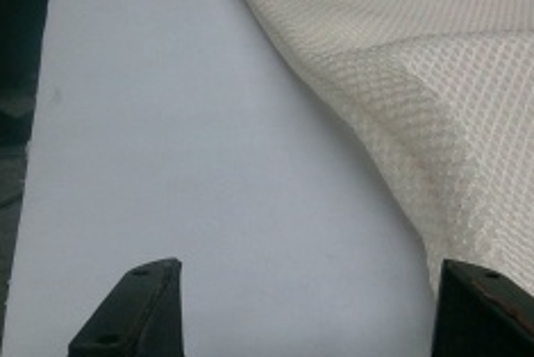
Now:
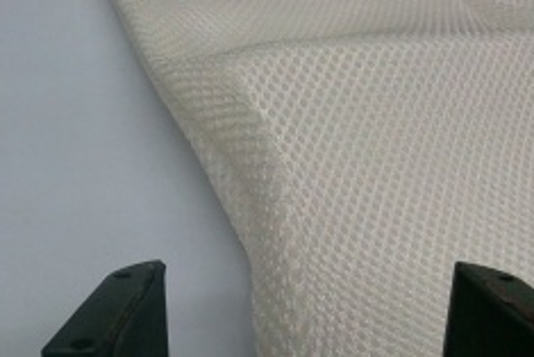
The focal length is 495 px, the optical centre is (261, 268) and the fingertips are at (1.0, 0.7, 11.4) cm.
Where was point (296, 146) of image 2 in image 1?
[474, 128]
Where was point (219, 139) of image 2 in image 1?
[390, 120]
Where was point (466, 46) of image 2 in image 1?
out of view
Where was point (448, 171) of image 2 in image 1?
out of view
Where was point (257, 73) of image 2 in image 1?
[421, 61]
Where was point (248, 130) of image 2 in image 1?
[423, 109]
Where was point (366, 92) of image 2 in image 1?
[533, 80]
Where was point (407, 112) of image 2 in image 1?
out of view
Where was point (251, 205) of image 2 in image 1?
[430, 190]
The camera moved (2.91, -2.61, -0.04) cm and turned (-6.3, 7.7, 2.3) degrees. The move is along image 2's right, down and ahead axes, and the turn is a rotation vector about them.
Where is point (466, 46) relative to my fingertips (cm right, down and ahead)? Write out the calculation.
Match in image 1: out of view, so can't triangulate
Estimated depth ≈ 20.9 cm
Right of the camera ≈ 8.8 cm
Down from the camera ≈ -9.5 cm
Offset = (right, down, depth) - fingertips = (8.8, -9.5, 20.9) - (1.0, 0.7, 11.4) = (7.8, -10.2, 9.5) cm
Would closing now pinch that exact spot? no
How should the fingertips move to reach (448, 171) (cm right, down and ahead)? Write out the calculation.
Match in image 1: out of view, so can't triangulate
Estimated depth ≈ 19.3 cm
Right of the camera = (x - centre x) * depth / focal length = (448 - 261) * 19.3 / 495 = 7.3 cm
Down from the camera = (y - centre y) * depth / focal length = (171 - 268) * 19.3 / 495 = -3.8 cm
Offset = (right, down, depth) - fingertips = (7.3, -3.8, 19.3) - (1.0, 0.7, 11.4) = (6.3, -4.5, 7.9) cm
Would closing now pinch that exact spot? no
